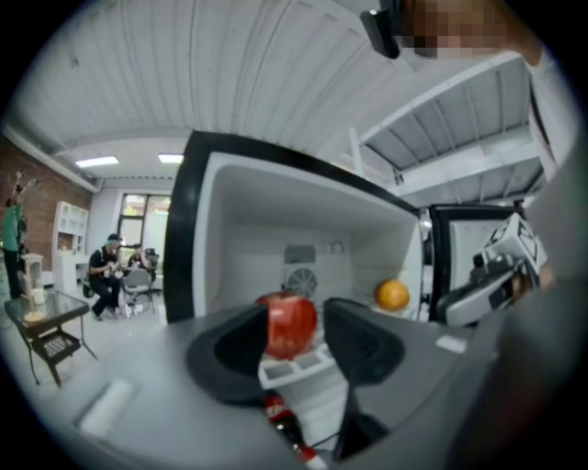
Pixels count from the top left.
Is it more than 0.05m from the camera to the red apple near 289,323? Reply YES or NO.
YES

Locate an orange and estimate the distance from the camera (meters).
392,295, 0.214m

